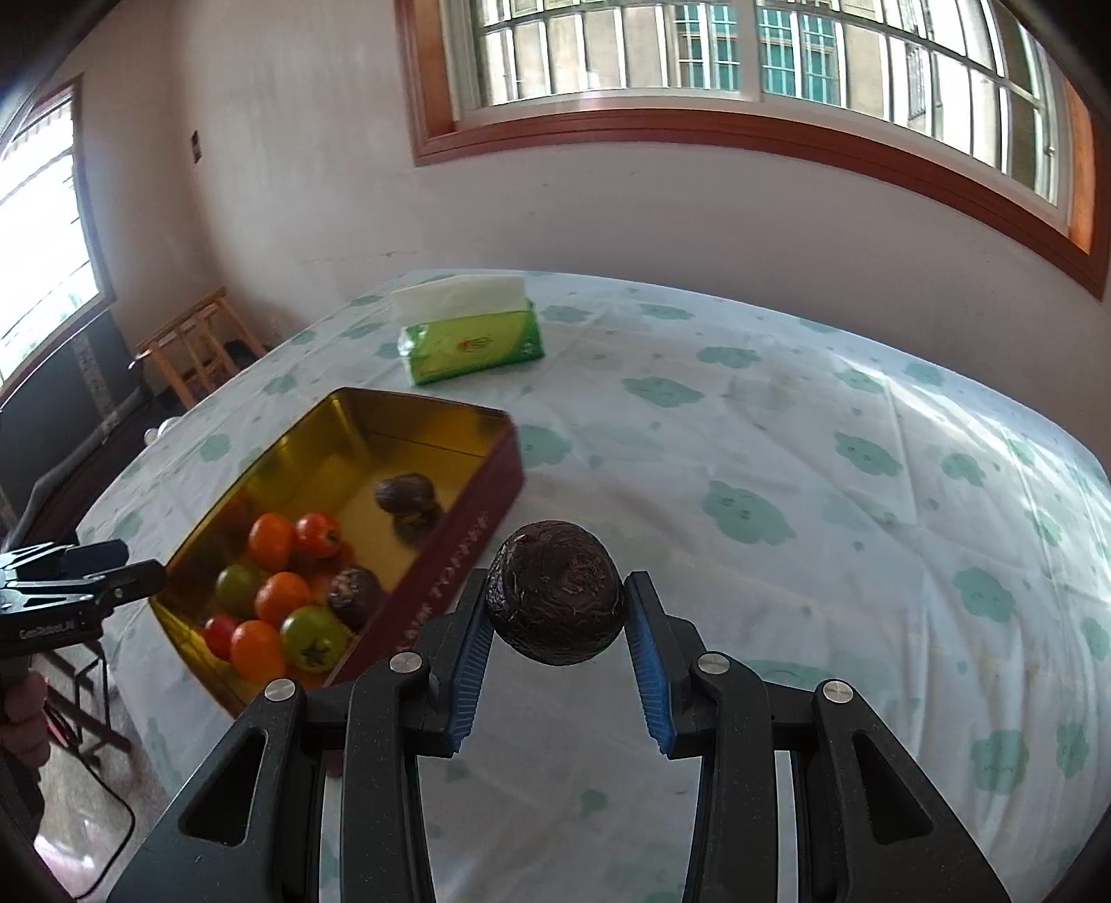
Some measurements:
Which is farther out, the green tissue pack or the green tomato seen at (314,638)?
The green tissue pack
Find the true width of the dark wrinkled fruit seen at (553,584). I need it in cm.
Approx. 3.5 centimetres
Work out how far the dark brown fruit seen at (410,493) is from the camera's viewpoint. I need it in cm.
Approx. 25.6 centimetres
